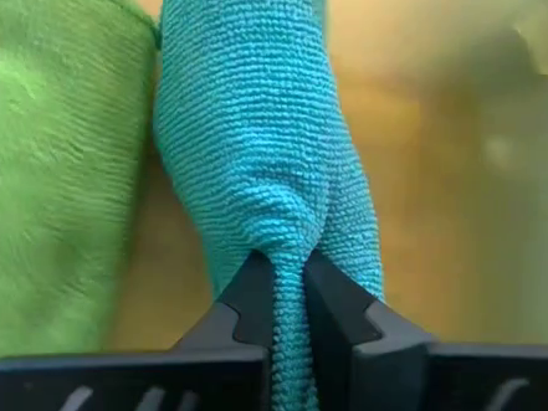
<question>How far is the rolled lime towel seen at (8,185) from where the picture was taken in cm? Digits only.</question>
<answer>10.2</answer>
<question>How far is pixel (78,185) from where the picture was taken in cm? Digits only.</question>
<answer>11.0</answer>
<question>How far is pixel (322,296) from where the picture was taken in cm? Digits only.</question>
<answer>7.8</answer>
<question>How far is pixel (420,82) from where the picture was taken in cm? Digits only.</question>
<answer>17.3</answer>
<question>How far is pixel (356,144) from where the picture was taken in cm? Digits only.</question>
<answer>16.2</answer>
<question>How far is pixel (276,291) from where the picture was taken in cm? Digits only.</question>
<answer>8.7</answer>
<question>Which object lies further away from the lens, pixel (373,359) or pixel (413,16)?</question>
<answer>pixel (413,16)</answer>
